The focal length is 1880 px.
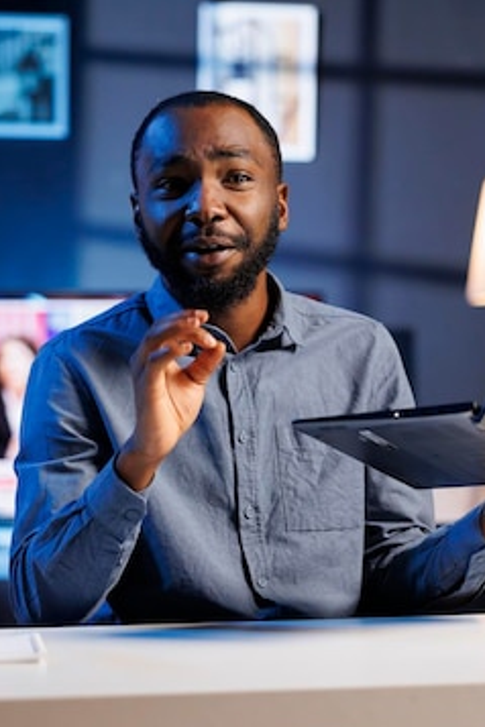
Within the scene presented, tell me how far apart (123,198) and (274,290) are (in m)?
4.51

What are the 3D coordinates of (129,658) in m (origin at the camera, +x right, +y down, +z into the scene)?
(-0.09, 0.24, 1.50)

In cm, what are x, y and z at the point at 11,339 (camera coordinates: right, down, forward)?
(-77, -8, 628)

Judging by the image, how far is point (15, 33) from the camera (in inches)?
259

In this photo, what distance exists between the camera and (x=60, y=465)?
202cm

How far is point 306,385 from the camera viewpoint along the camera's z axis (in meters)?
2.17

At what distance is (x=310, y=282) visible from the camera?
6.74 meters

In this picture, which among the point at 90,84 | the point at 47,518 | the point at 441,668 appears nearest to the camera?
the point at 441,668

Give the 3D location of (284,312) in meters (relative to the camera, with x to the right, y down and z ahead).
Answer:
(0.05, -0.06, 2.18)

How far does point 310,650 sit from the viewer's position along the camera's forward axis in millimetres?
1546

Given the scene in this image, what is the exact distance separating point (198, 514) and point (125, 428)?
123mm

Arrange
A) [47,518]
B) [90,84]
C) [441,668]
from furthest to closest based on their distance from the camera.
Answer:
[90,84], [47,518], [441,668]

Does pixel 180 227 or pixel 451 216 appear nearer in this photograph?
pixel 180 227

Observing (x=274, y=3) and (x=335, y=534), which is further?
(x=274, y=3)

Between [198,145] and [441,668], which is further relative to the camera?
[198,145]

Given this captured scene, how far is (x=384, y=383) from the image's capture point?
2242 mm

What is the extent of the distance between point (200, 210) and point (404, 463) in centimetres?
40

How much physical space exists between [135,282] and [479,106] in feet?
4.72

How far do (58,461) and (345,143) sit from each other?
4898 mm

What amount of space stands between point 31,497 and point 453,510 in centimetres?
257

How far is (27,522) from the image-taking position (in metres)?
2.01

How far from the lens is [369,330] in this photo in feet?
7.40

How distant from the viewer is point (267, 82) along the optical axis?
22.2ft
